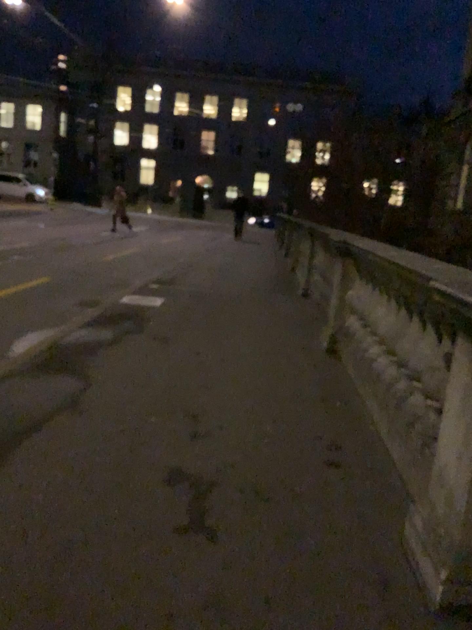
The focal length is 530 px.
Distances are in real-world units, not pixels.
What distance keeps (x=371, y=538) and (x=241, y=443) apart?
955 mm

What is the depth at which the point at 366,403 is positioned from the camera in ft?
11.4

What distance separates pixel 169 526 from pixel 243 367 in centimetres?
221

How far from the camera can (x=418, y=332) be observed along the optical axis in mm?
2846

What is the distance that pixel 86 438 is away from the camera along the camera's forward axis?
9.32ft

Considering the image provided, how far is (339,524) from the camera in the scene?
222 cm

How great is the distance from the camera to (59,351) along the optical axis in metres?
4.40

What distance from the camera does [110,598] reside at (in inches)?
68.1

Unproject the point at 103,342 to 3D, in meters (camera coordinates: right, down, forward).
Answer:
(-1.18, 0.30, 4.73)

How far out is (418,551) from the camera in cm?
196

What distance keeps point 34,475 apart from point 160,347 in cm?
228

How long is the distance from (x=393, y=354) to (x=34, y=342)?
3151mm

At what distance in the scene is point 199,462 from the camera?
265 cm

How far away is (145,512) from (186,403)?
126 centimetres

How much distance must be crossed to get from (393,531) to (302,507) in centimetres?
39

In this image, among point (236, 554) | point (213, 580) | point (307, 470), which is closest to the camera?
point (213, 580)

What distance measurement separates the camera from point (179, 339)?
194 inches

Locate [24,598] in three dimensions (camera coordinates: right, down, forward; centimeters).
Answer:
(-68, 93, 170)

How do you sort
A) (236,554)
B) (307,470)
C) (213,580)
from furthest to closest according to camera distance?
(307,470) > (236,554) > (213,580)

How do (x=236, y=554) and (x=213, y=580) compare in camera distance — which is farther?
(x=236, y=554)

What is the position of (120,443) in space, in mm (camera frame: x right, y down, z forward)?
(-611, 718, 2809)

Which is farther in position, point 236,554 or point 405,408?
point 405,408
